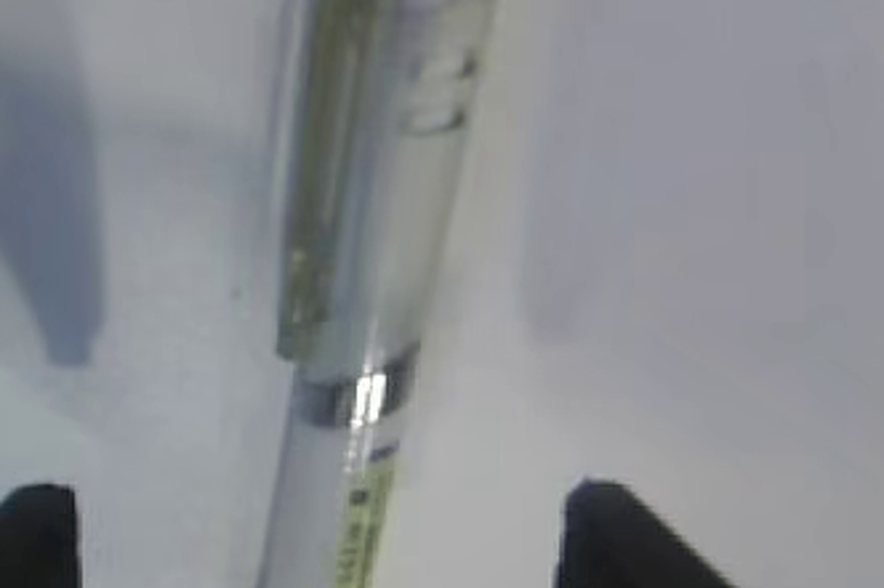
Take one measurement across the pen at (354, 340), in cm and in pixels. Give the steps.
True size ~ 1.4 cm
Edge pixels: (279, 324), (417, 354)
Apparent size = sqrt((417 - 279)**2 + (354 - 324)**2) = 141 px
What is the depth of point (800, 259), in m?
0.13
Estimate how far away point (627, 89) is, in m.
0.12
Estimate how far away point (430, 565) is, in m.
0.15
